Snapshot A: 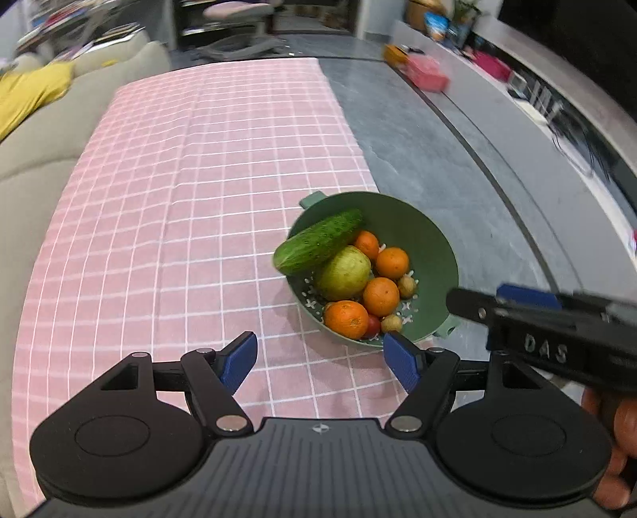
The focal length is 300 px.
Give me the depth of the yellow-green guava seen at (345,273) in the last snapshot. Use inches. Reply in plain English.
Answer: 13 inches or so.
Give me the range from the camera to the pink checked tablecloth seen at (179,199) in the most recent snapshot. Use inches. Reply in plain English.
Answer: Roughly 17 inches.
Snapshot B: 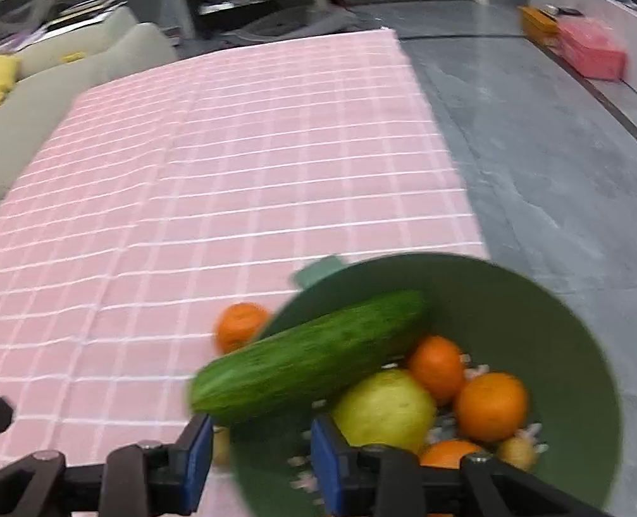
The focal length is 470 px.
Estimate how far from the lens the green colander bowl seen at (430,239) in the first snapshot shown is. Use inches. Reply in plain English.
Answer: The green colander bowl seen at (430,239) in the first snapshot shown sits about 14 inches away.
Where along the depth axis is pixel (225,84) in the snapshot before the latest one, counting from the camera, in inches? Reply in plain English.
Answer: It's about 26 inches away.
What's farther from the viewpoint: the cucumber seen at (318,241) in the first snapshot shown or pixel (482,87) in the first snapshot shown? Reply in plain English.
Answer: The farther one is pixel (482,87) in the first snapshot shown.
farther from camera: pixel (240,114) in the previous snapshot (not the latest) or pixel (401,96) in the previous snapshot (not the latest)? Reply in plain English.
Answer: It would be pixel (401,96) in the previous snapshot (not the latest).
